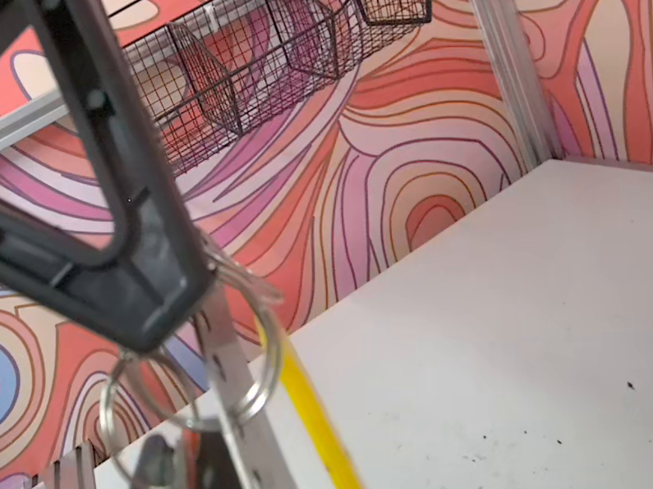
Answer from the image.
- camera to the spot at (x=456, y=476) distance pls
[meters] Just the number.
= 0.495
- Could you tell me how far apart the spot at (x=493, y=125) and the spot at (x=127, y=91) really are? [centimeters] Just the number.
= 84.3
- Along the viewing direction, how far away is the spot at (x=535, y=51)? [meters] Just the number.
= 0.827
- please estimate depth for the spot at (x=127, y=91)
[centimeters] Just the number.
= 7.4
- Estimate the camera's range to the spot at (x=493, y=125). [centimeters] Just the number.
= 86.5
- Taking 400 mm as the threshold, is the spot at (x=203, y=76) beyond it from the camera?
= yes
